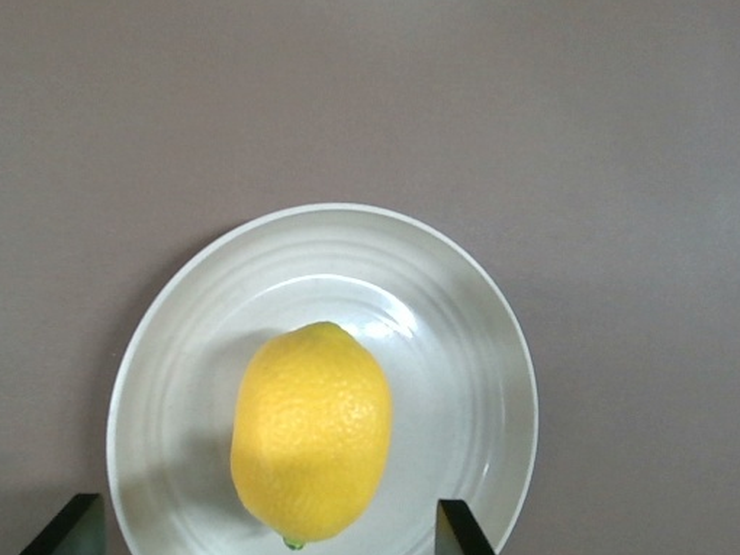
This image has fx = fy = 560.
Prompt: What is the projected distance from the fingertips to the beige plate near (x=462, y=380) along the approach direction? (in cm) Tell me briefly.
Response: The beige plate near (x=462, y=380) is 10.9 cm ahead.

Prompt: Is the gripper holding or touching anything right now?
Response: The gripper's fingers are open and not holding anything.

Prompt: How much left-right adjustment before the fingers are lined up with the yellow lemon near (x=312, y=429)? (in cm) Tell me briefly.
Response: My estimate is 1.2 cm right.

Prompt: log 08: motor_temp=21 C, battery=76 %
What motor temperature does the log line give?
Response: The log line gives a motor temperature of 21 C.

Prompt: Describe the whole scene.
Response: A yellow lemon sits in a round, off-white dish with a raised rim. The dish rests on a plain grey-brown surface. The dark tips of an open gripper show at the bottom edge of the photo.

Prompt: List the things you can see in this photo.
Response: A lemon, a plate, gripper fingers

